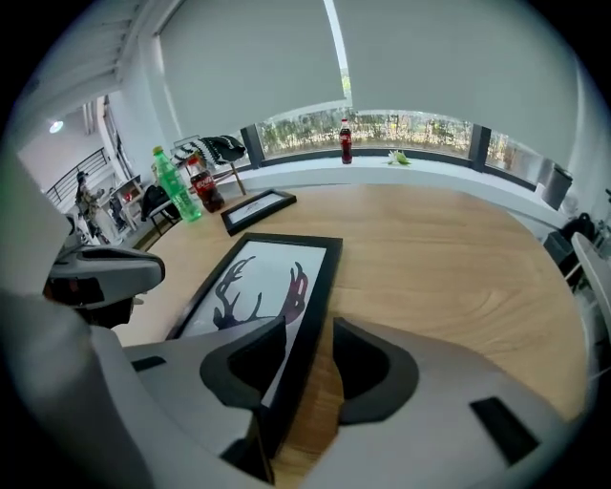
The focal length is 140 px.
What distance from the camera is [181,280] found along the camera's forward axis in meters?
0.186

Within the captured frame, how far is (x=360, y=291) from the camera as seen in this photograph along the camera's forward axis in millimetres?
130

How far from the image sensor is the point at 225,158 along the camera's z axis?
799 millimetres

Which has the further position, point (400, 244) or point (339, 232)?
point (339, 232)

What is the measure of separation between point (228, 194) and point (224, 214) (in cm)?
112.7

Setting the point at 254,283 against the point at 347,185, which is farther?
the point at 347,185

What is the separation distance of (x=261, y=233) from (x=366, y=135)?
108.2 cm

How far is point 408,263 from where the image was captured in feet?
0.465

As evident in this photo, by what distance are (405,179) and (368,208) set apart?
0.629 metres

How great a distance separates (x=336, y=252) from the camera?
154 millimetres

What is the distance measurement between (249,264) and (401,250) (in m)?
0.180

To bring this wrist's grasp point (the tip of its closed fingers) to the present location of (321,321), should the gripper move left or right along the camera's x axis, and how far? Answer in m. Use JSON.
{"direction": "right", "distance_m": 0.019}

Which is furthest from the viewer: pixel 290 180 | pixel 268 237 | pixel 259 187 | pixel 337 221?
pixel 259 187

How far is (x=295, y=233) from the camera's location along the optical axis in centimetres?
21.8

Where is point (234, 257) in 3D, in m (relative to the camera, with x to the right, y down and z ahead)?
(-0.092, 0.014, 0.171)

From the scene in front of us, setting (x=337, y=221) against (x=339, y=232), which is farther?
(x=337, y=221)

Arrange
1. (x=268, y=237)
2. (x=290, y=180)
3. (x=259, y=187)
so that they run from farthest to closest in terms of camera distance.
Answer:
(x=259, y=187), (x=290, y=180), (x=268, y=237)

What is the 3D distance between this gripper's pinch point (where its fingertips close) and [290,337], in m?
0.021

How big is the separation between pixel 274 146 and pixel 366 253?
1.369 m

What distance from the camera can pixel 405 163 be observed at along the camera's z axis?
2.116ft

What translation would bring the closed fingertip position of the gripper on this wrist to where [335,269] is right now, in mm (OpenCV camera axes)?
(36, -29, 35)

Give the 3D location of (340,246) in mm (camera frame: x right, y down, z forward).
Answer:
(38, 1, 163)

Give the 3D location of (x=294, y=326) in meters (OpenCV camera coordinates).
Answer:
(-0.010, 0.066, 0.109)

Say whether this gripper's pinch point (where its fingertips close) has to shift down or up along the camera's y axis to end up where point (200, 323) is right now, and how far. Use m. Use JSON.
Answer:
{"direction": "down", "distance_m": 0.028}

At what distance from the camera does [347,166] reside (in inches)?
28.43

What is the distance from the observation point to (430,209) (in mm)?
209

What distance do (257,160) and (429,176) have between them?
4.305ft
